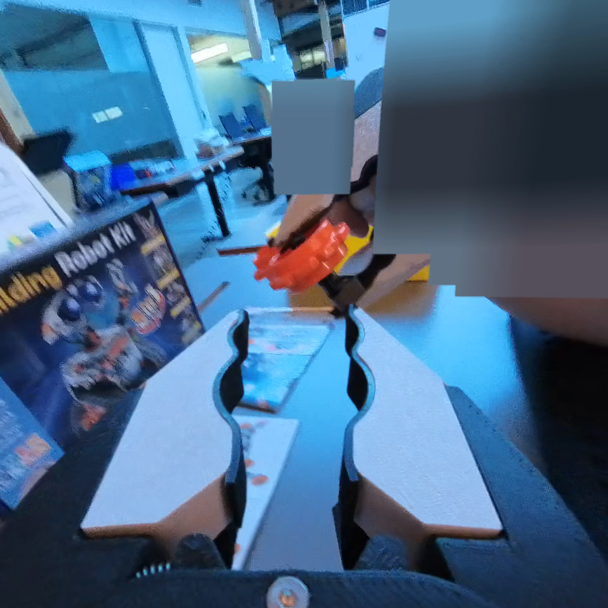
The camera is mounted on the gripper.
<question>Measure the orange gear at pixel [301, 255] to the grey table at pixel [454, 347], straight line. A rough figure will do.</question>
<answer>roughly 37 cm</answer>
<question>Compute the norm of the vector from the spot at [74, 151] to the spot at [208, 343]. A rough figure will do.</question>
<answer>roughly 562 cm</answer>
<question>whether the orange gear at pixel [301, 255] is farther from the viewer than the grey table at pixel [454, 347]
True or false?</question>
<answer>false</answer>
